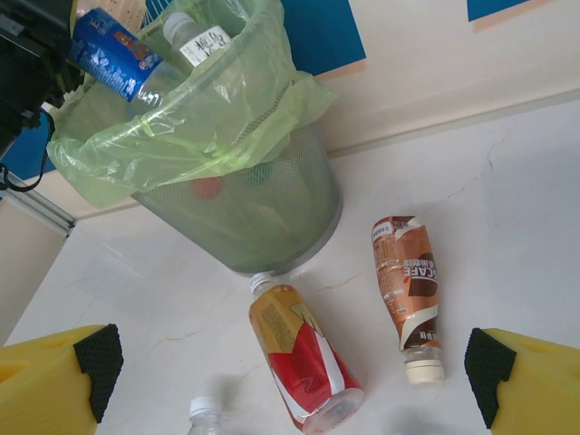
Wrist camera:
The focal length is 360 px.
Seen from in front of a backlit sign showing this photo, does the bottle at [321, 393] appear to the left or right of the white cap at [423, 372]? Left.
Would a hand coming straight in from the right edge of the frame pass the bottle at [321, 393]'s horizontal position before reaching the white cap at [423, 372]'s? No.
